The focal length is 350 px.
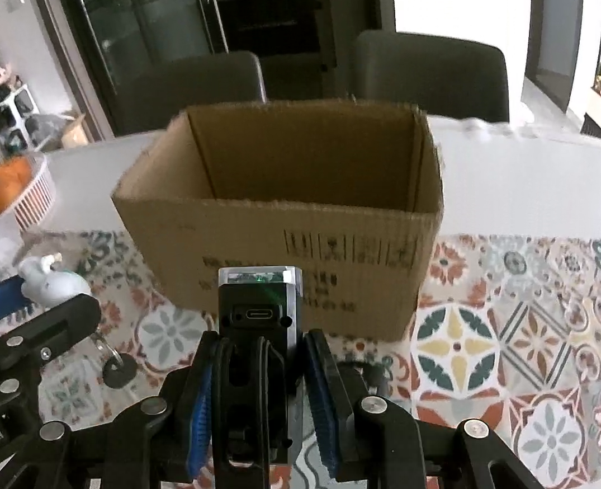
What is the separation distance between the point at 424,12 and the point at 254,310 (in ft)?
4.615

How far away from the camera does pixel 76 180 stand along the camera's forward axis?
561 millimetres

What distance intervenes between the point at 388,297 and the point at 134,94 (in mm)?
711

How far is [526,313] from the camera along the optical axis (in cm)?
29.2

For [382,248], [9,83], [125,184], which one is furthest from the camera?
[9,83]

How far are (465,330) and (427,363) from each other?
0.170 feet

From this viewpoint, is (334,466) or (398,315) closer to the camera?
(334,466)

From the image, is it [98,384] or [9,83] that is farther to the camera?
[9,83]

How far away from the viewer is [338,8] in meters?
1.262

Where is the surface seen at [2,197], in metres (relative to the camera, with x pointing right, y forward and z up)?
(-0.465, 0.389, 0.080)

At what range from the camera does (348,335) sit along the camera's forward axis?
303mm

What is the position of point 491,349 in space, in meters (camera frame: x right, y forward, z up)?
(0.179, 0.274, -0.094)

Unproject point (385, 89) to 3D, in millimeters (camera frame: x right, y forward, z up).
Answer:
(197, 703, 346)

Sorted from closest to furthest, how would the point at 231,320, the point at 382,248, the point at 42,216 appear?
the point at 231,320 < the point at 382,248 < the point at 42,216

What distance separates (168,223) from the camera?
23.2 centimetres

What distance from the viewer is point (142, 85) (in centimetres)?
65.0

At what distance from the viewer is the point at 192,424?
7.0 cm

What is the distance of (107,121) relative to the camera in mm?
1605

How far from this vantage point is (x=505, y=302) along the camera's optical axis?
1.000 ft

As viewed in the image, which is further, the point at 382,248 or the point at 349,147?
the point at 349,147

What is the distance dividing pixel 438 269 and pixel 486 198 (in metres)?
0.152

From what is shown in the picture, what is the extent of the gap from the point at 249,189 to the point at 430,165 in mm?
213

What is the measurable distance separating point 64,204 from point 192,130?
1.174 feet
